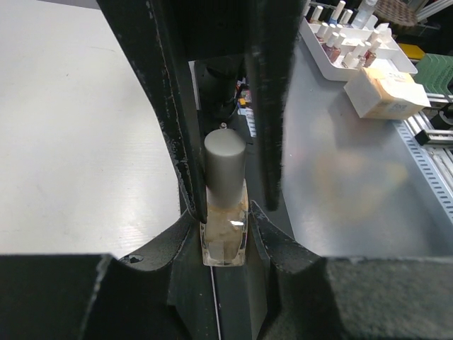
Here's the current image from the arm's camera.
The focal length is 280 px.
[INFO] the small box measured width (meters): 0.10
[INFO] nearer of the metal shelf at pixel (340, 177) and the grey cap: grey cap
